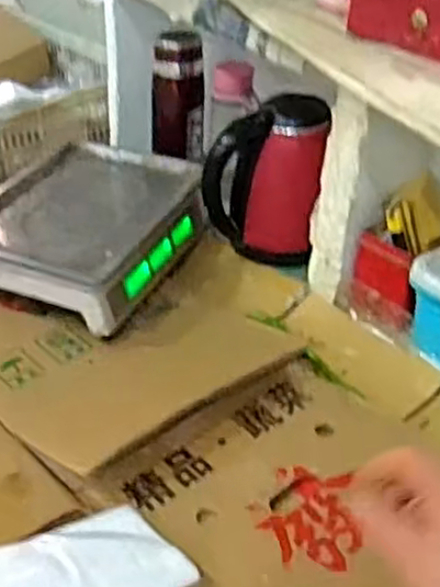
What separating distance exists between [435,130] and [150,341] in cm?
40.9

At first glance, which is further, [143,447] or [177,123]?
[177,123]

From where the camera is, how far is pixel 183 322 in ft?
3.248

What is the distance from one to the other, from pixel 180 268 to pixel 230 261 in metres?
0.075

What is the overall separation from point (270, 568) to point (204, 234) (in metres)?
0.564

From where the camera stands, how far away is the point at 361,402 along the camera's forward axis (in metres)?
0.886

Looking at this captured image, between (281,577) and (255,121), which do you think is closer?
(281,577)

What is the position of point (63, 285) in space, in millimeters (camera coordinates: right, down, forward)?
(-188, -9, 903)

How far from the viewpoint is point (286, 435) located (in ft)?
2.715

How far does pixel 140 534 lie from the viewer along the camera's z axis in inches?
27.12

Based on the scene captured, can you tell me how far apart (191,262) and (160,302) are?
11.0 cm

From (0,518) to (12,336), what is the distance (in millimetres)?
292

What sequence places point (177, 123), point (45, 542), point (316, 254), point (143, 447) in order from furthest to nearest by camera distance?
point (177, 123) > point (316, 254) > point (143, 447) > point (45, 542)

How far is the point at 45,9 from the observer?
66.57 inches

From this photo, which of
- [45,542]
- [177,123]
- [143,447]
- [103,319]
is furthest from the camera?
[177,123]

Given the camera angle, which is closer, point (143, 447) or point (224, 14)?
point (143, 447)

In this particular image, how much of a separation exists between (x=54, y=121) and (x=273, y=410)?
723 mm

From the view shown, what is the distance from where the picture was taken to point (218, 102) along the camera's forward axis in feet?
3.663

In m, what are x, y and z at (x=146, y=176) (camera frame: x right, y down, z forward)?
(-0.109, -0.171, 1.125)

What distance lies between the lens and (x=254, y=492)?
0.762 m

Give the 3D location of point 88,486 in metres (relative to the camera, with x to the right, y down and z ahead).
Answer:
(-0.133, 0.194, 0.754)

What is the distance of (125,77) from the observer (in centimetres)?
122.1

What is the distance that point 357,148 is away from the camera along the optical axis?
0.897 meters
